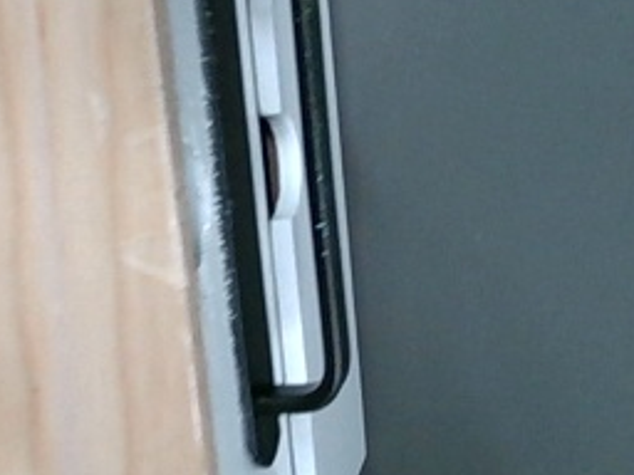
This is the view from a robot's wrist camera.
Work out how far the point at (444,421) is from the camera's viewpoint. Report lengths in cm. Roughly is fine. Approximately 49 centimeters
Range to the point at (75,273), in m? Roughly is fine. Approximately 0.28 meters
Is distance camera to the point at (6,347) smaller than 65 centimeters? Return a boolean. True
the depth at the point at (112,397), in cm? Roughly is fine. Approximately 29 centimeters
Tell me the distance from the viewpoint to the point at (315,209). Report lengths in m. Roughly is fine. Approximately 0.31 meters
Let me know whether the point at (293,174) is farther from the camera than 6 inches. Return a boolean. True
